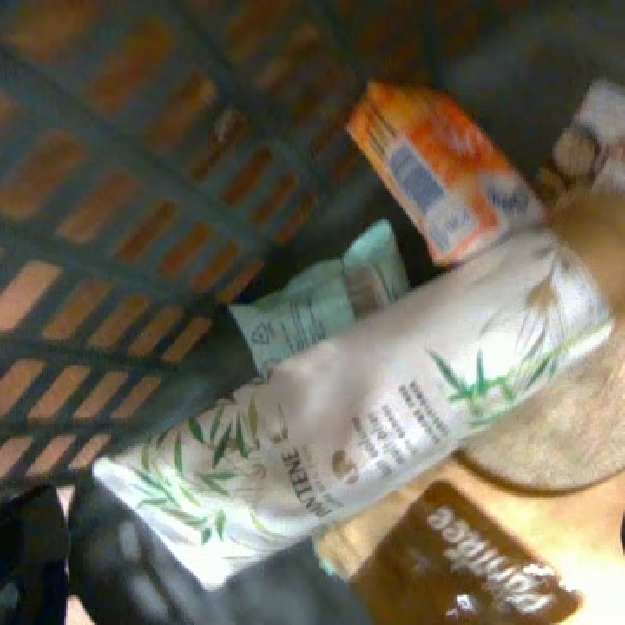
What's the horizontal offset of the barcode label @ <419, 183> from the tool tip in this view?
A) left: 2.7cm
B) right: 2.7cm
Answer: B)
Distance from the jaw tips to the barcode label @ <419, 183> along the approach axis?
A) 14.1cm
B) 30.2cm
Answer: A)
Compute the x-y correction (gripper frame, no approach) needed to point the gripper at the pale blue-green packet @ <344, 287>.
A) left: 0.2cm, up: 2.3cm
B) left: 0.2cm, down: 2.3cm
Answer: B)
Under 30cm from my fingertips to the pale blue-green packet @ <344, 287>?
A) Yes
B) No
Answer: A)
